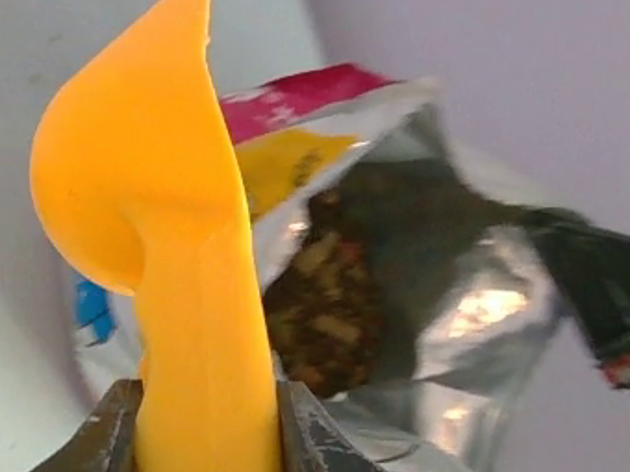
Q: Could you estimate how far the scoop at x=149, y=169 is from the camera in millimeters?
A: 164
Q: Camera-to-bag at x=473, y=297 range in millimeters?
A: 417
Q: How far from the camera would you say point x=469, y=67 is in millimeters?
A: 918
Q: What's the camera depth reading for point x=469, y=56 in millimeters?
A: 917
